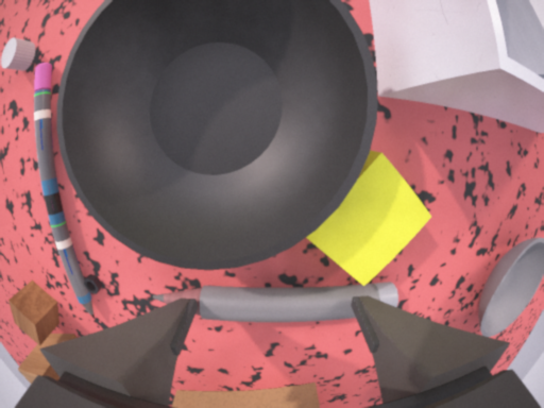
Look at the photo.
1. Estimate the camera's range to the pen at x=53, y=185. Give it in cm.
Roughly 8.6 cm
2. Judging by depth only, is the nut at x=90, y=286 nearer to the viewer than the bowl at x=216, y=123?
Nope
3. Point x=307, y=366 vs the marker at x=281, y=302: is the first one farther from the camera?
Yep
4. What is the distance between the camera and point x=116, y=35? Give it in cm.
Roughly 5.7 cm
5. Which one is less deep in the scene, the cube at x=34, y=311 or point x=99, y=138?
Point x=99, y=138
